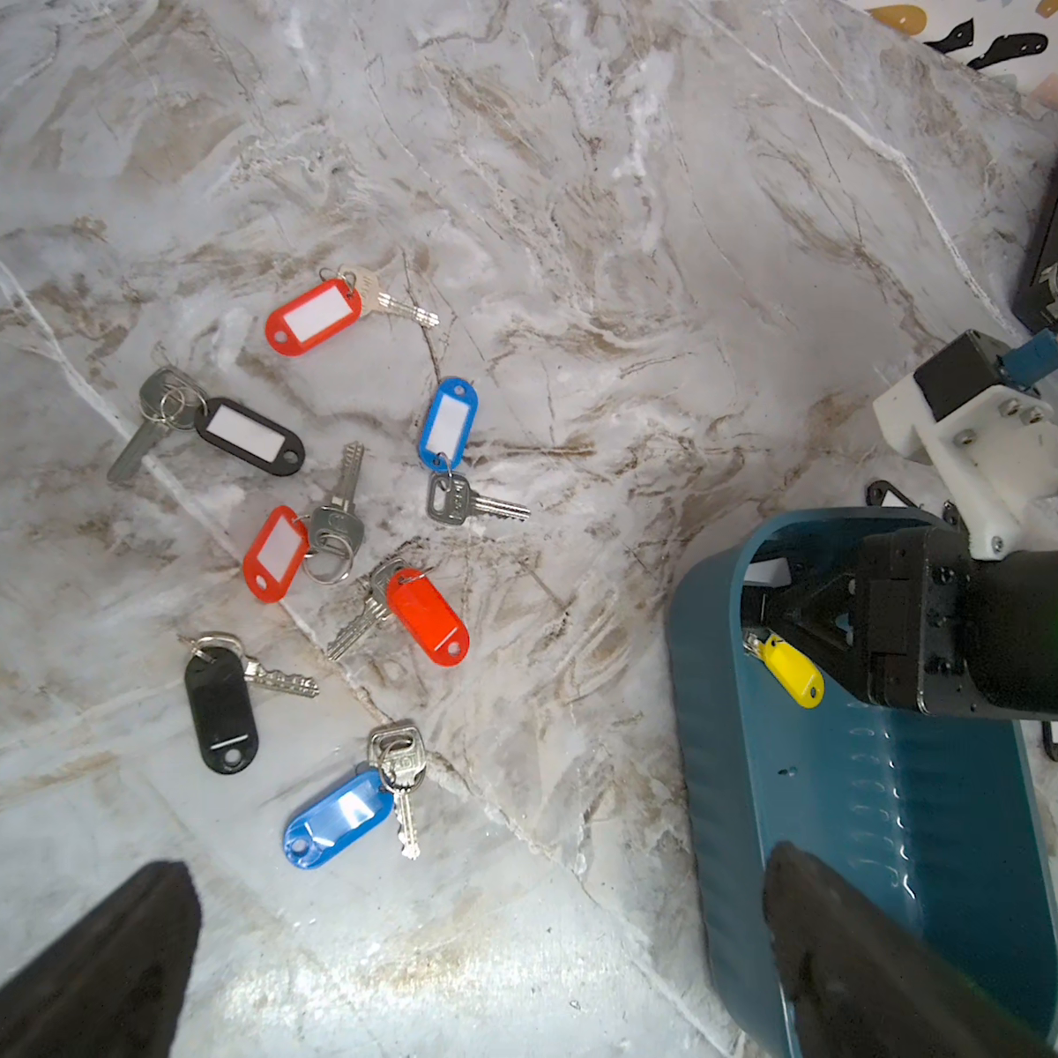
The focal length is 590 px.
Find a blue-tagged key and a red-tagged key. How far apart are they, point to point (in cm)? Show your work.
Blue-tagged key: pixel (452, 409), depth ≈ 29.5 cm
Red-tagged key: pixel (276, 553), depth ≈ 24.2 cm
Difference in the image plane ≈ 9.6 cm
Depth difference = 29.5 − 24.2 = 5.3 cm
Total distance = √(difference in the image plane² + depth difference²) = √(9.6² + 5.3²) = 11.0 cm
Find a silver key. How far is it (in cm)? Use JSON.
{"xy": [170, 398], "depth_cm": 25.7}
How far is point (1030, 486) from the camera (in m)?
0.23
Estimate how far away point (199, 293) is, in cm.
27.0
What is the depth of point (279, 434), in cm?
26.7
